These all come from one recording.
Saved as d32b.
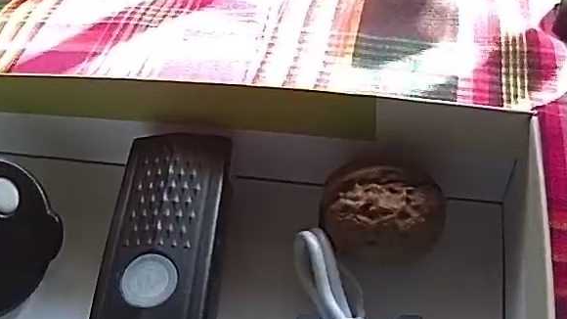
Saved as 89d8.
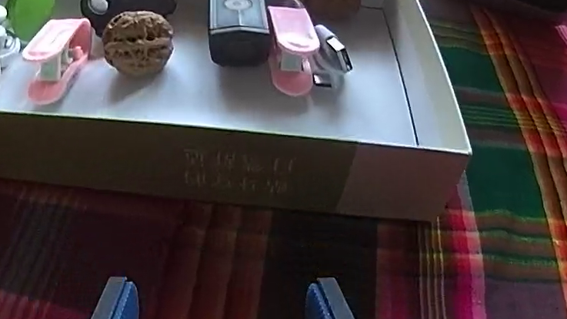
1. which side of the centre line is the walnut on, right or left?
Left
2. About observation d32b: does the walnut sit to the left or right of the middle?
Right
